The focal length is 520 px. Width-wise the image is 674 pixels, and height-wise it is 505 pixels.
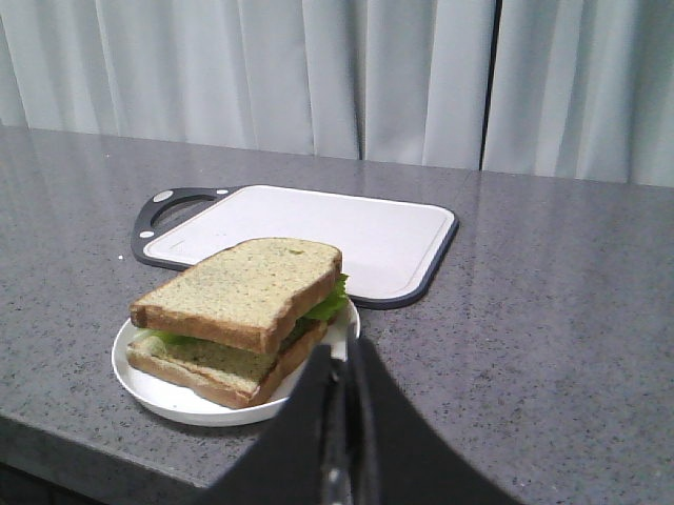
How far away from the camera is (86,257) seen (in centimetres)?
56.5

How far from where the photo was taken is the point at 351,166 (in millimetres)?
837

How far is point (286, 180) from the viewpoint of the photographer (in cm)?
78.0

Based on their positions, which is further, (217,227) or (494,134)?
(494,134)

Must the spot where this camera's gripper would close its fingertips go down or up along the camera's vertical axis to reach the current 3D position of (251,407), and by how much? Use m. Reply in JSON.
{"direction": "down", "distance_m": 0.074}

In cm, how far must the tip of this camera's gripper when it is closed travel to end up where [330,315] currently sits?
27.2

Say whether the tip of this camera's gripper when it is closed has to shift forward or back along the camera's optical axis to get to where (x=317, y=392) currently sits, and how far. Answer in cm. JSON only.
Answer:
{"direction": "back", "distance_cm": 2.7}

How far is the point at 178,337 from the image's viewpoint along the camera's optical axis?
1.251 feet

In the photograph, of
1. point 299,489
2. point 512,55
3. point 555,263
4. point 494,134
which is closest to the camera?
point 299,489

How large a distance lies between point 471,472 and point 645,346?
0.403 metres

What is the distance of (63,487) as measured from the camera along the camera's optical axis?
35.8 centimetres

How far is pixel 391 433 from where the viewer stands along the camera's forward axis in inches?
3.02

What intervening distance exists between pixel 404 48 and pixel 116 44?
0.538 m

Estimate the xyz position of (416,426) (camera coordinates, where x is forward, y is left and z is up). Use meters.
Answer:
(0.079, -0.012, -0.028)

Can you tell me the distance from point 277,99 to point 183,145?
21.9 centimetres

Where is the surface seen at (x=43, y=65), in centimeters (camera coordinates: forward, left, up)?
(105.2, 58.3, 35.1)

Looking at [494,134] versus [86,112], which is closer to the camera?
[494,134]

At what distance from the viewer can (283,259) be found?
0.407 metres

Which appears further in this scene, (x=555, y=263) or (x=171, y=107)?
(x=171, y=107)

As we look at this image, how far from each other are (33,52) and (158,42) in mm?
311

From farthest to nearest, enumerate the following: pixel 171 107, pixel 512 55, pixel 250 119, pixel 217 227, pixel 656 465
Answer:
pixel 171 107, pixel 250 119, pixel 512 55, pixel 217 227, pixel 656 465

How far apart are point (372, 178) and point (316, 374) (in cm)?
69.7

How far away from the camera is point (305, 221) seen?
2.040 feet

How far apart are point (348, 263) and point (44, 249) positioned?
34.3cm

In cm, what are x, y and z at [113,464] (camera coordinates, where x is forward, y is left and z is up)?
(32.2, 13.6, -13.8)

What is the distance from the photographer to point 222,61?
0.896 metres

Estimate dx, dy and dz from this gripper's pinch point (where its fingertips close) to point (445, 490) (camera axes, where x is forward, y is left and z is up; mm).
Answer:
(-54, -10, 2)
